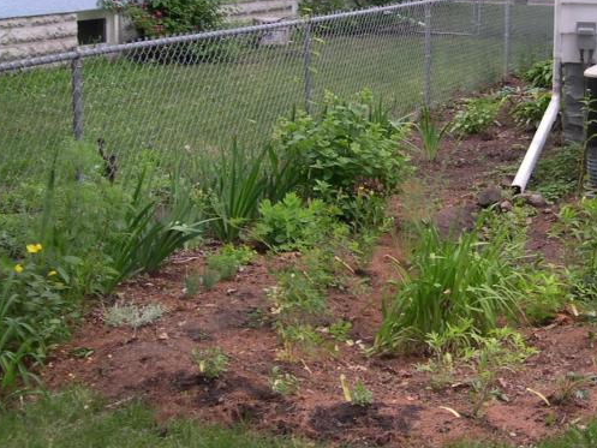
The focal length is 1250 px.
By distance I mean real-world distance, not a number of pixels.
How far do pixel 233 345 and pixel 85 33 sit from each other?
990cm

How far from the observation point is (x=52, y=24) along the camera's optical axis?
1328 centimetres

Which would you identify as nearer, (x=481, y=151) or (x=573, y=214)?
(x=573, y=214)

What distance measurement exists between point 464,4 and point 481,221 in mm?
6547

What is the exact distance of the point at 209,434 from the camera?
4322 millimetres

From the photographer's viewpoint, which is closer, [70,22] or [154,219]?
[154,219]

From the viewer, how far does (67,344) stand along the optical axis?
512 cm

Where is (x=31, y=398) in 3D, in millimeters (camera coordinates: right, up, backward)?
(-955, -623, -4629)

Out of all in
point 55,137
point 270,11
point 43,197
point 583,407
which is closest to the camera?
point 583,407

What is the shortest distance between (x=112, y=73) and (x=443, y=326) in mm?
4416

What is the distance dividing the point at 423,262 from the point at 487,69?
7499 mm

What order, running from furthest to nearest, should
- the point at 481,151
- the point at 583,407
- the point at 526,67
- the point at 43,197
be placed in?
the point at 526,67, the point at 481,151, the point at 43,197, the point at 583,407

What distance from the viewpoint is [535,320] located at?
17.6ft

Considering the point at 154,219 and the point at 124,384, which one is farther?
the point at 154,219

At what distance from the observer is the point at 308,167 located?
22.3 feet

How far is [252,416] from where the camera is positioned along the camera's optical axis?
14.5ft

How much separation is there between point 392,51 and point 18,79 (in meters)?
2.98

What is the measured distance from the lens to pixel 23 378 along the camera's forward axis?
469 centimetres

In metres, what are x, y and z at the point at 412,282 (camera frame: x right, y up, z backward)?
(0.46, -0.24, -5.09)

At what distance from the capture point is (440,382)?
468 cm

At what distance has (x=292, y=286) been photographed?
5.39m

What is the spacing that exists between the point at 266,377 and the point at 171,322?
75 centimetres

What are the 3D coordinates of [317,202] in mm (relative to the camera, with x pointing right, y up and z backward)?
(99, 111, -6417)
